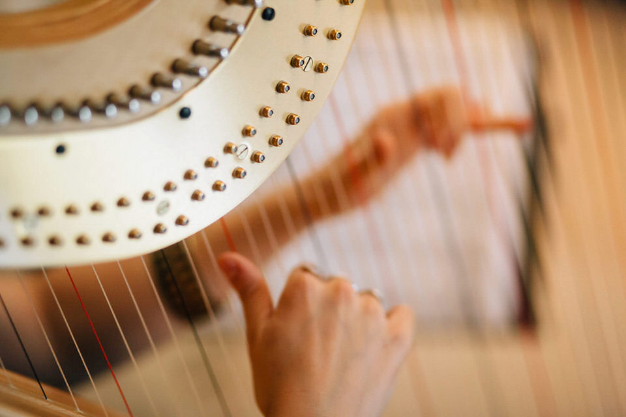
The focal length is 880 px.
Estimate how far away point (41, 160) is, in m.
0.50
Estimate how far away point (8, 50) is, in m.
0.48
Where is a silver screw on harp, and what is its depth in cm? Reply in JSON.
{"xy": [225, 25], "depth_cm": 52.7}
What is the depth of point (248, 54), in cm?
54.3
